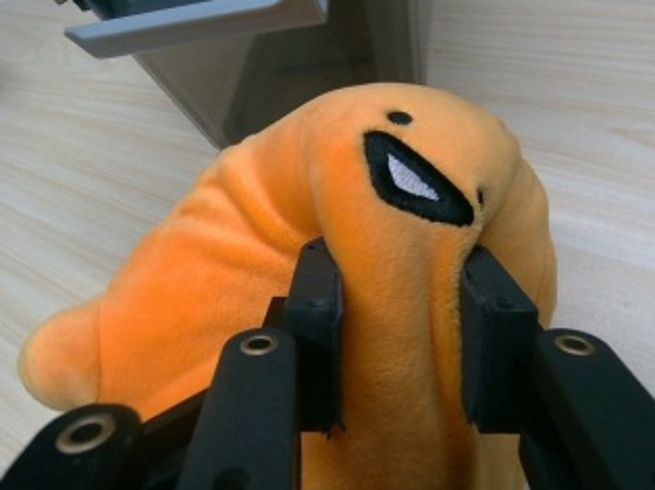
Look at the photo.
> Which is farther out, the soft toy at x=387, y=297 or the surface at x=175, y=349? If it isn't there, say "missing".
surface at x=175, y=349
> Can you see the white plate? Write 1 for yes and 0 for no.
0
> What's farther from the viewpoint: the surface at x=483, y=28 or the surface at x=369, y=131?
surface at x=483, y=28
